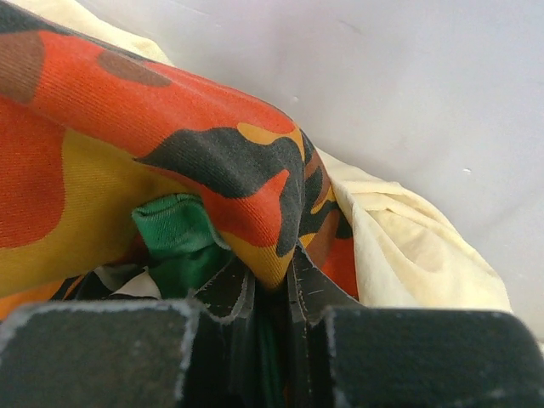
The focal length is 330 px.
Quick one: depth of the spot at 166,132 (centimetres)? 8.7
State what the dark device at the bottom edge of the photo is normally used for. It is used for grasping and holding objects.
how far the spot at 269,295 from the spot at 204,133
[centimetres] 5.3
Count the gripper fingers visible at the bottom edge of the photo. Two gripper fingers
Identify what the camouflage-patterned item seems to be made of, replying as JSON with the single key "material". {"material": "fabric"}
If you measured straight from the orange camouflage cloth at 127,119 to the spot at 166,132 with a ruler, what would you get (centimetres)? 1.0
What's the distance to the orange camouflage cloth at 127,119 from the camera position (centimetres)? 8.4
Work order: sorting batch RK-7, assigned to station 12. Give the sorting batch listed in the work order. The sorting batch is RK-7.
